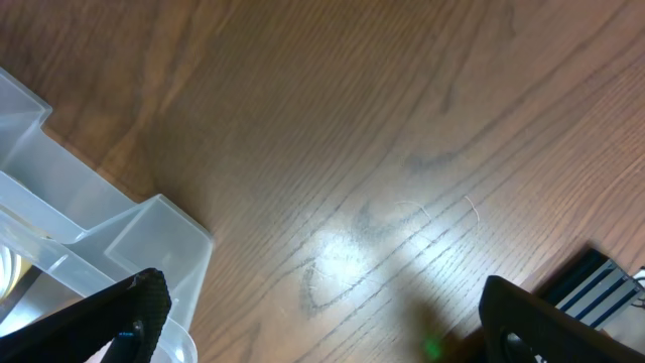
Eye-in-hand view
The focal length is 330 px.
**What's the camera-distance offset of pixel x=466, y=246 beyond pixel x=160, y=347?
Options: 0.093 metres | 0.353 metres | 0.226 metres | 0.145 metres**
0.145 metres

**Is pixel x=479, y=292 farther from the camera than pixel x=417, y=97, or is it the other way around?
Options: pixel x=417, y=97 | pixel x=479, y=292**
pixel x=479, y=292

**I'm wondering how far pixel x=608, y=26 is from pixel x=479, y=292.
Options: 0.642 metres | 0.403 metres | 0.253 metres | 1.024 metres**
0.253 metres

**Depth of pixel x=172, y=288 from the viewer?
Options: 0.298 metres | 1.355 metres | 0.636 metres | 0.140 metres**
0.298 metres

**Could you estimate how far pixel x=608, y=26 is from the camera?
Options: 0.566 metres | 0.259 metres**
0.259 metres

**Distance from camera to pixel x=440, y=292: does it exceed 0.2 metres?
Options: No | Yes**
Yes

